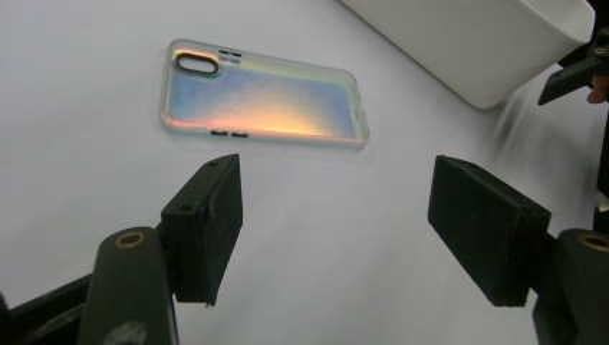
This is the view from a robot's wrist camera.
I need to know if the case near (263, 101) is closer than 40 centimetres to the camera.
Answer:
yes
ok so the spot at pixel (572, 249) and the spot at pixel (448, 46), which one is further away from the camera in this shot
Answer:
I'd go with the spot at pixel (448, 46).
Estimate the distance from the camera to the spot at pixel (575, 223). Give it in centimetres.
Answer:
28.0 centimetres or so.
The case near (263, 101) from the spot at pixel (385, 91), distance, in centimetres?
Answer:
It's about 11.7 centimetres.
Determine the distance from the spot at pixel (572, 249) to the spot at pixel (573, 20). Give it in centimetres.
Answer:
Close to 33.2 centimetres.
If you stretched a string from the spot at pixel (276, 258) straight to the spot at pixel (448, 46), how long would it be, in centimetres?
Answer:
Roughly 24.6 centimetres in a straight line.
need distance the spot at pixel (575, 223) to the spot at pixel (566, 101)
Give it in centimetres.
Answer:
Roughly 18.3 centimetres.
